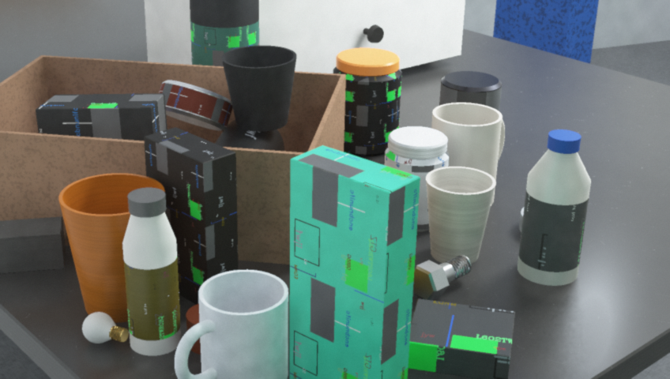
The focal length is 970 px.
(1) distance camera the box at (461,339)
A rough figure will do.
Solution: Approximately 0.8 m
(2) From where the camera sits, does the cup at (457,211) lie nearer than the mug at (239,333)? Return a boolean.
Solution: False
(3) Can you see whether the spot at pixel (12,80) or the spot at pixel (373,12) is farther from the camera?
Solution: The spot at pixel (373,12)
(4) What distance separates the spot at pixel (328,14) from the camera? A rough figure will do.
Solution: Approximately 1.4 m
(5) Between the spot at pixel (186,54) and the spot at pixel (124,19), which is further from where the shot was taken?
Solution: The spot at pixel (124,19)
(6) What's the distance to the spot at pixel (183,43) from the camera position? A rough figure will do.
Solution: Approximately 1.4 m
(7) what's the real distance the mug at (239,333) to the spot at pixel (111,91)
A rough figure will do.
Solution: Approximately 0.6 m
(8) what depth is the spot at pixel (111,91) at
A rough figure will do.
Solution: Approximately 1.2 m
